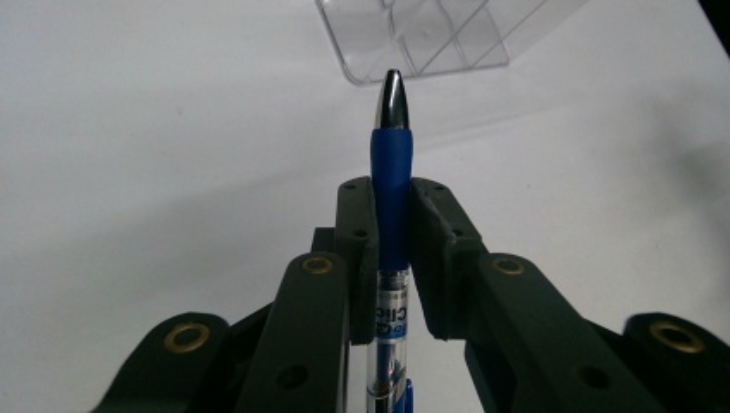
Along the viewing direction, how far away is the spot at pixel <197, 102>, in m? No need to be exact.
0.16 metres
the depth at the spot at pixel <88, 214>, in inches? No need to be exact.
5 inches
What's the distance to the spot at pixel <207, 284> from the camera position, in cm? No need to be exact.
14 centimetres
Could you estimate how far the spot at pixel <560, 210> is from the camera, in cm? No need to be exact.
23 centimetres
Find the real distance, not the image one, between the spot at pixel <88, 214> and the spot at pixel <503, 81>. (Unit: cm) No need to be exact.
23 centimetres
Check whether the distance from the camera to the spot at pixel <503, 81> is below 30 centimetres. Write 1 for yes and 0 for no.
1
